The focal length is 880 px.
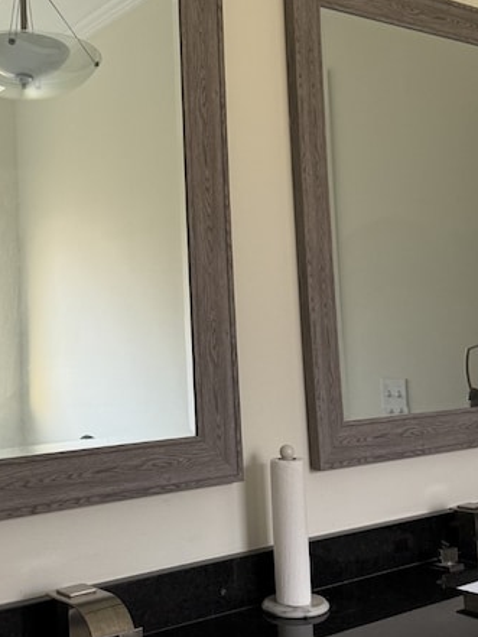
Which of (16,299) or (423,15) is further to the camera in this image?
(423,15)

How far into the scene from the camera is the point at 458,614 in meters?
1.49

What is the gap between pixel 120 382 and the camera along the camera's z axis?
1441mm

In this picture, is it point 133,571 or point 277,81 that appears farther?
point 277,81

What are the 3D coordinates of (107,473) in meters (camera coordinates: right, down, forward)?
(-0.21, 0.24, 1.39)

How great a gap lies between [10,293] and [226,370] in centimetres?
41

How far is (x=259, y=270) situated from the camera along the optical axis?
165 cm

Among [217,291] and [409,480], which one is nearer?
[217,291]

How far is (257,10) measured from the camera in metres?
1.69

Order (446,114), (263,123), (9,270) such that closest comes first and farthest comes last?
(9,270)
(263,123)
(446,114)

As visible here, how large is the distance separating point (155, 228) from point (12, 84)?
1.11 feet

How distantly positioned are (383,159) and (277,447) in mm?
649

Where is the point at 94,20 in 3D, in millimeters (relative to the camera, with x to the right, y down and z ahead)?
(-244, -503, 1452)

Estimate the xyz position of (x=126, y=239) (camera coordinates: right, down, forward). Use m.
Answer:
(-0.19, -0.13, 1.46)

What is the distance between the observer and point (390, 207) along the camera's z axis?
186 centimetres

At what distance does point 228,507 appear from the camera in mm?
1576

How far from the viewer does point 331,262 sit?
1.74 meters

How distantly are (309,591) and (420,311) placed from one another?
662 mm

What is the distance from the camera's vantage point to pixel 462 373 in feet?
6.46

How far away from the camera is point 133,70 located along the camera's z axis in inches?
58.7

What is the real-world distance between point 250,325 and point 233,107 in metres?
0.41

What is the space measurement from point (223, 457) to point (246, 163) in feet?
1.78

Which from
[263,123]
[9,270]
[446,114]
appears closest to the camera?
[9,270]
